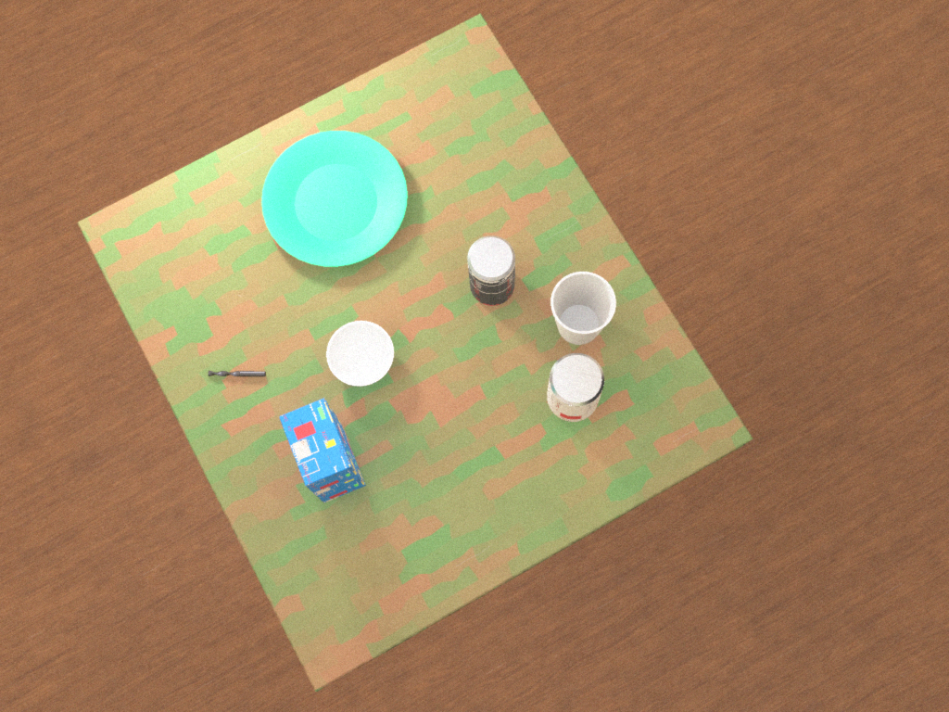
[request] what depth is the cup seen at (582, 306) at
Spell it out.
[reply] one hundred seventy-three centimetres
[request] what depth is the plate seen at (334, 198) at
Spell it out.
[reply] one hundred seventy-eight centimetres
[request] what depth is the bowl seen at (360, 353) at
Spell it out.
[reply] one hundred seventy-two centimetres
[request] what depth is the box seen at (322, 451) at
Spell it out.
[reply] one hundred fifty-two centimetres
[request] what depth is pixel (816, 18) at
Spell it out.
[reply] two hundred eighty-five centimetres
